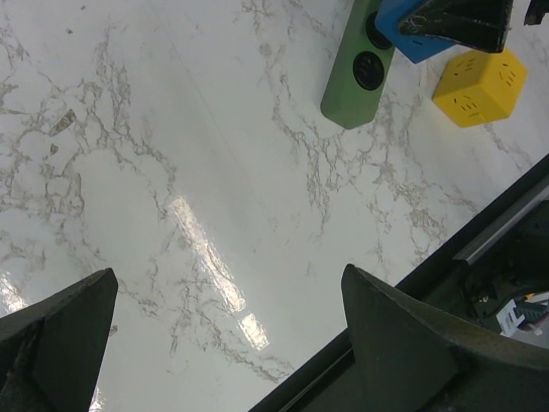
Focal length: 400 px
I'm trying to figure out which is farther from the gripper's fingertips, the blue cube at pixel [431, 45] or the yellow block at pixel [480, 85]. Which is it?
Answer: The yellow block
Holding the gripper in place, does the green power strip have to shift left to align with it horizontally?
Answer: Yes
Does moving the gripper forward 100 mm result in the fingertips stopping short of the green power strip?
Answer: Yes
